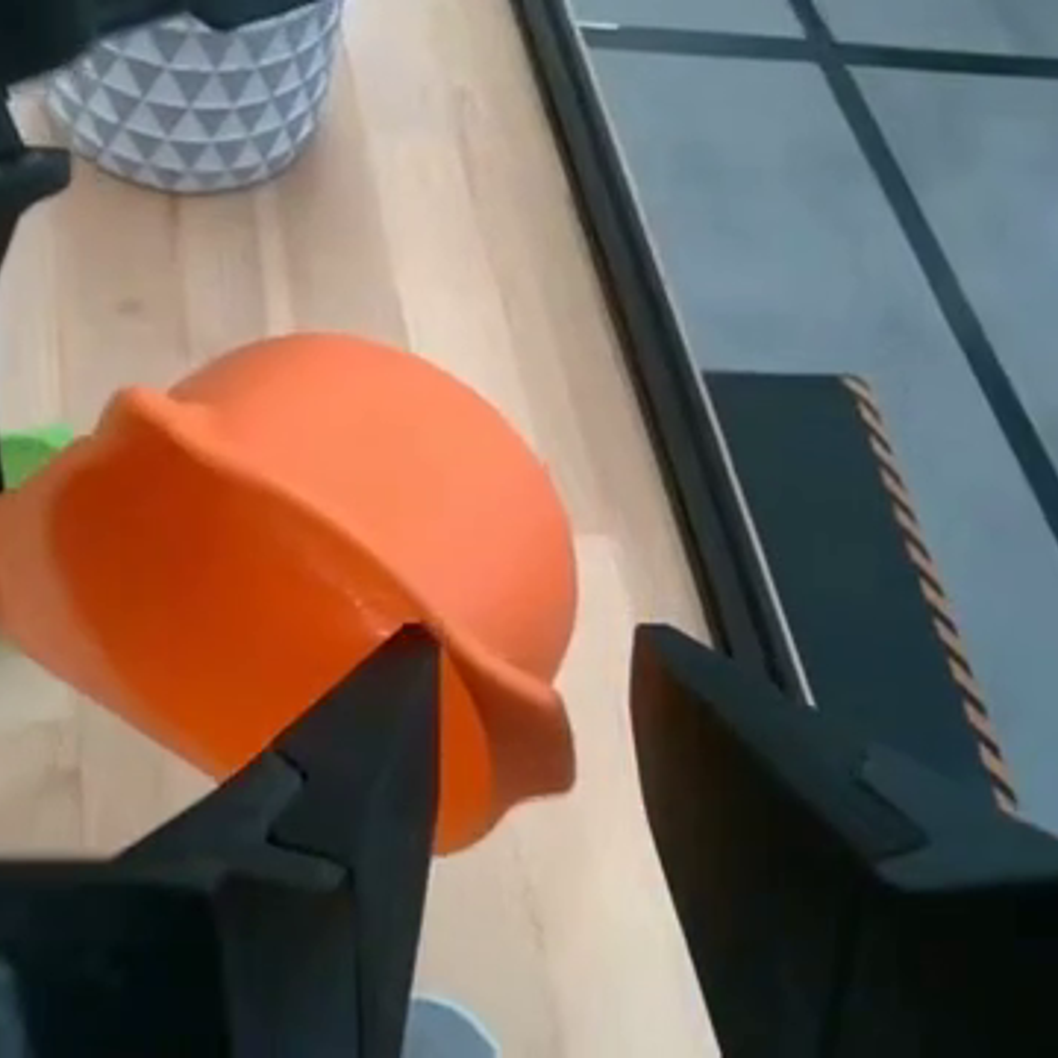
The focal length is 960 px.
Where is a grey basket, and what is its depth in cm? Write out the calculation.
Position in the image: (186, 101)
Edge pixels: (58, 117), (327, 90)
Apparent span = √((327 − 58)² + (117 − 90)²) = 270 px
True span ≈ 11.0 cm
Distance = focal length × true span ÷ apparent span = 960 × 11.0 ÷ 270 = 39.1 cm
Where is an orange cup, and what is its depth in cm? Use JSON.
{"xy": [295, 504], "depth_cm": 11.1}
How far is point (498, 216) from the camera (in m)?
0.454
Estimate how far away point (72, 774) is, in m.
0.306
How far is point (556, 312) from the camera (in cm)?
43.7
